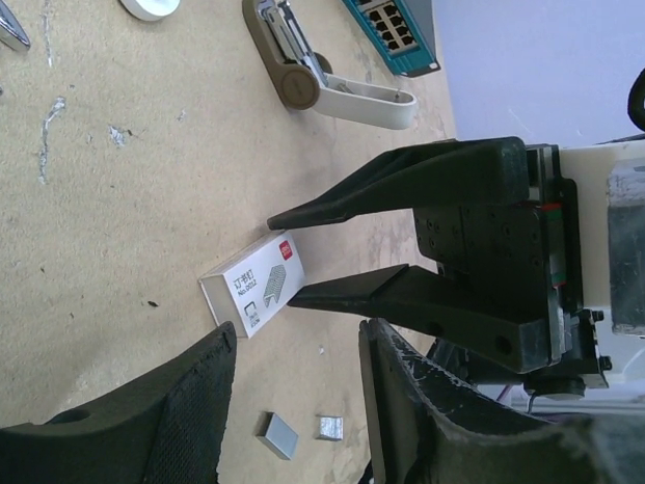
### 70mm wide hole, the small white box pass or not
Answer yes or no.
Yes

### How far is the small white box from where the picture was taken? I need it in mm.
194

